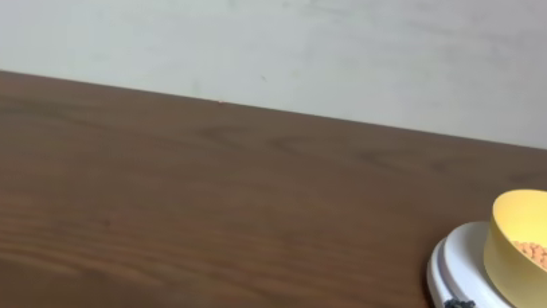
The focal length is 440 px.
Point <67, 54> and point <371, 222> differ in depth, and the closer of them is point <371, 222>.
Measured from the camera, point <74, 27> is 21.8 in away.
From the camera's viewpoint, the closer of point <183, 31> and point <504, 217> is point <504, 217>.
